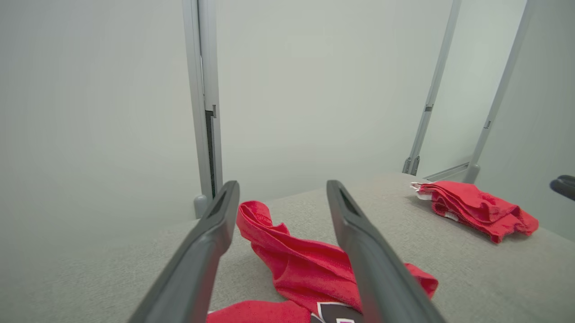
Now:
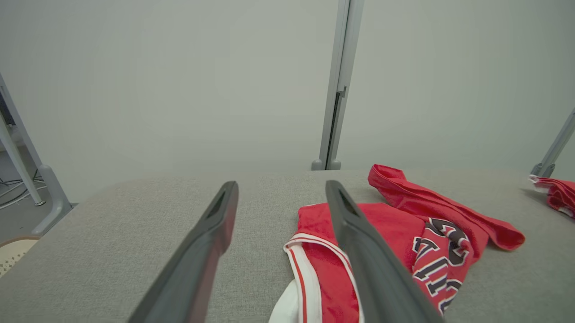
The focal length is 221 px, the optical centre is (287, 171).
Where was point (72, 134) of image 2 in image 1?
out of view
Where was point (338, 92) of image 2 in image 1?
[207, 111]
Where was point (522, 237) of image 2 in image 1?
[434, 282]
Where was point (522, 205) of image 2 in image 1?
[413, 219]
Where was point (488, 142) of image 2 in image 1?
[367, 146]
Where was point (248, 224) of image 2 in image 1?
out of view
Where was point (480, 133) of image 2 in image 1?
[359, 139]
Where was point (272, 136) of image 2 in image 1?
[124, 177]
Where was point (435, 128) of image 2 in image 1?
[320, 140]
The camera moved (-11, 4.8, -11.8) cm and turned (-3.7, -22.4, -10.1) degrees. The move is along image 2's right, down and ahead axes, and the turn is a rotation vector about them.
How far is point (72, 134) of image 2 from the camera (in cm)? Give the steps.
In image 1: out of view, so can't triangulate
Depth: about 68.3 cm
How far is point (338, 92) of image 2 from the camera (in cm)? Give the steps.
In image 1: (207, 111)
Lens distortion: small
Corrected for the turn = (207, 111) rotated by (3.7, 22.4, 10.1) degrees = (308, 94)
Shift in x = 308 - 338 = -30 px
Pixels from centre = 308 - 287 = 21 px
Depth = (focal length * move right - pixels from centre * move ahead) / shift = (221 * (-11) - 21 * (-11.8)) / (-30) = (-2431 - (-247.8)) / (-30) = -2183.2 / (-30) = 72.8 cm
